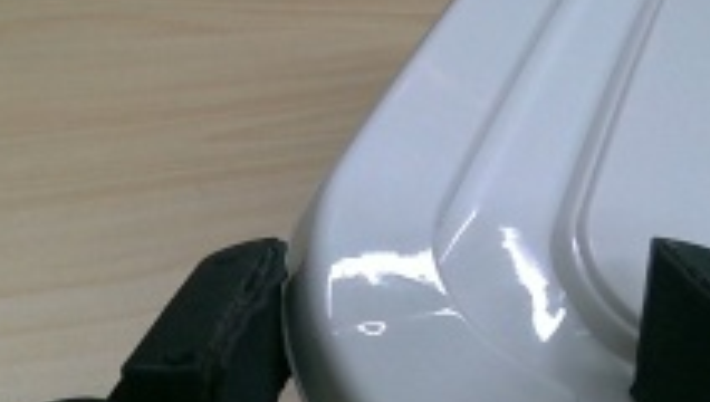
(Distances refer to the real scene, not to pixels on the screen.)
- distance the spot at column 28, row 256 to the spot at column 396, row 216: 182 mm
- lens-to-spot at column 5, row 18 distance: 305 mm
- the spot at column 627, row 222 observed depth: 110 mm
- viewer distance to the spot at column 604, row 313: 95 mm
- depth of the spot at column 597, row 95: 138 mm
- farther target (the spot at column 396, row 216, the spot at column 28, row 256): the spot at column 28, row 256
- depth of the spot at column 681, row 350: 82 mm
